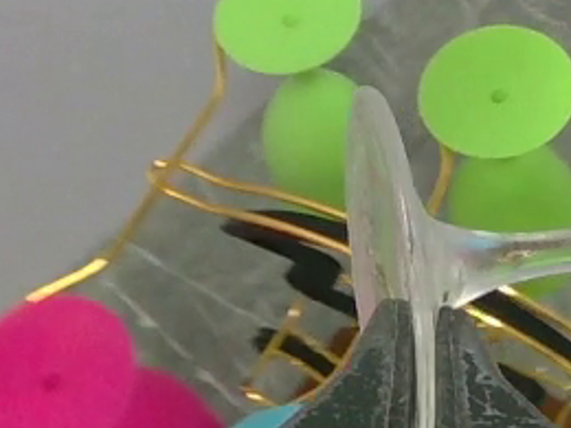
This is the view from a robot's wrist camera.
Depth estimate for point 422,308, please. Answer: 15.1 cm.
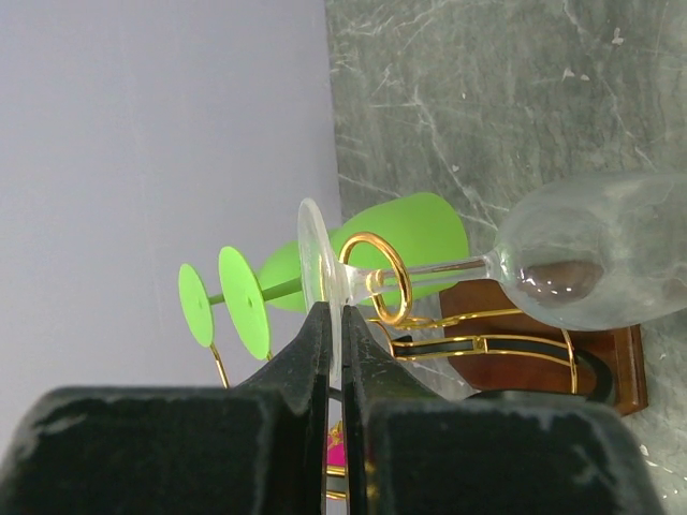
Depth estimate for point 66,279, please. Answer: 50.1 cm.
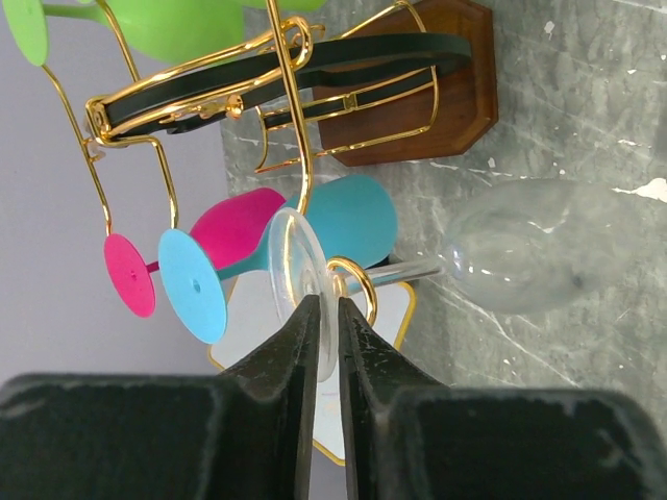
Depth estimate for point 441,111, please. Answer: 37.3 cm.
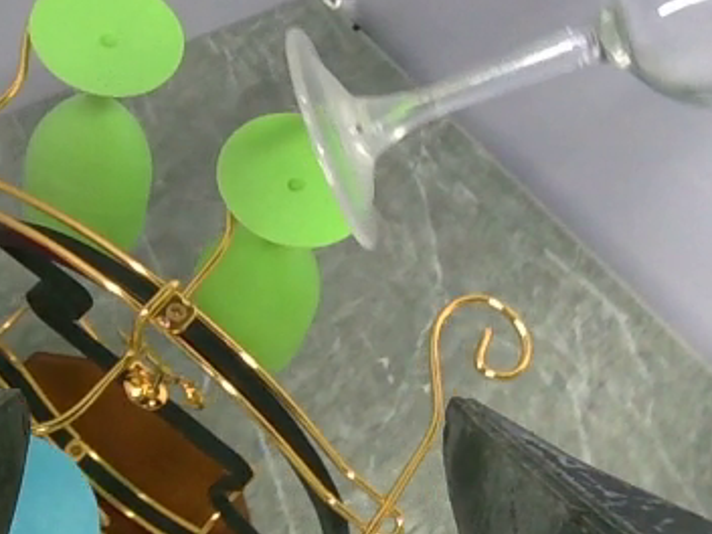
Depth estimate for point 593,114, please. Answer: 82.0 cm.
